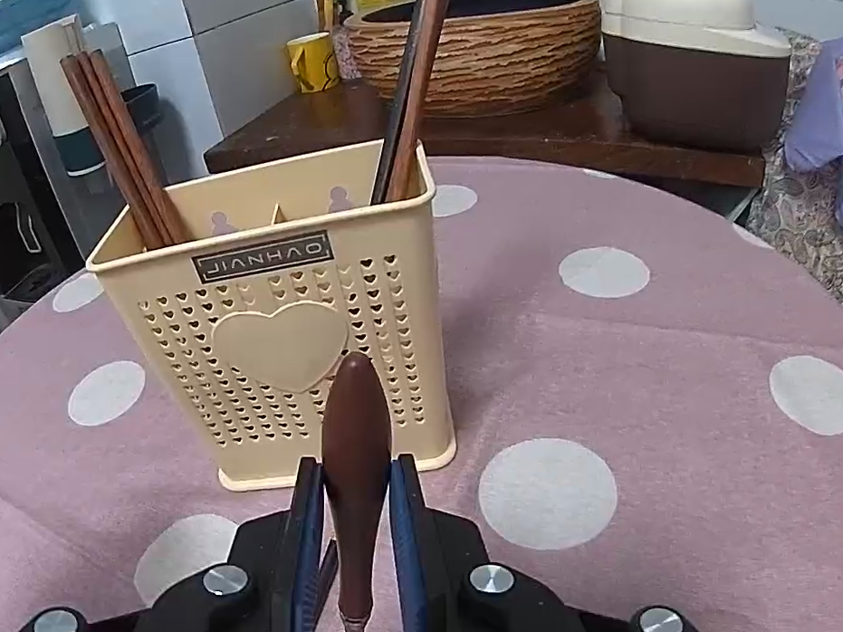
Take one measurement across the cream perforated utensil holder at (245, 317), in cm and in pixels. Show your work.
Actual size ≈ 13.0 cm
Edges: (134, 336), (437, 301)
Size in the image = √((437 - 134)² + (336 - 301)²) = 305 px
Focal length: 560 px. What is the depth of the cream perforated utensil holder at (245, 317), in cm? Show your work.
Distance = focal length × actual size / size in the image = 560 × 13.0 / 305 = 23.9 cm
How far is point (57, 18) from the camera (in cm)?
73.0
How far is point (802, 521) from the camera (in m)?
0.20
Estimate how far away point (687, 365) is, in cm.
30.0
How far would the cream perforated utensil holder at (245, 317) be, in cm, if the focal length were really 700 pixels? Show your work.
Distance = focal length × actual size / size in the image = 700 × 13.0 / 305 = 29.8 cm
